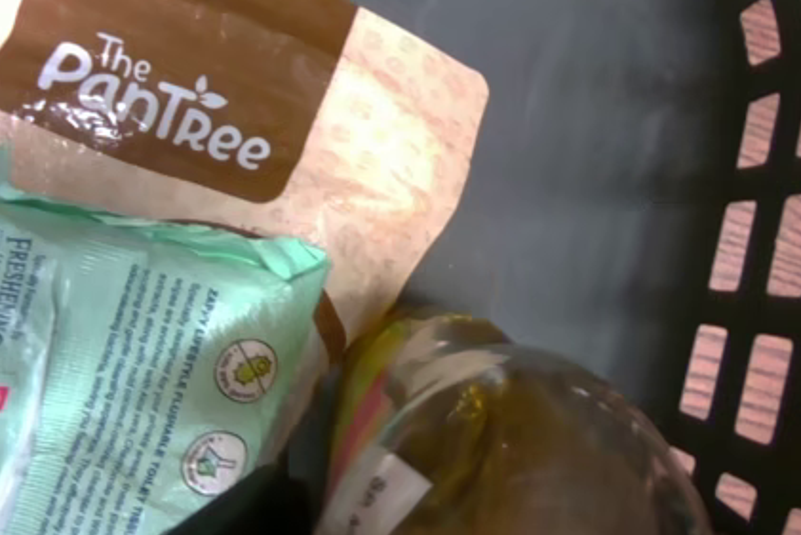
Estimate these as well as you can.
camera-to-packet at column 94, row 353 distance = 11.5 centimeters
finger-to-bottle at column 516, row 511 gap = 2.6 centimeters
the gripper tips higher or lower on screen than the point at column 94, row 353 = lower
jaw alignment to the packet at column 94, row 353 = left by 7.0 centimeters, then up by 0.9 centimeters
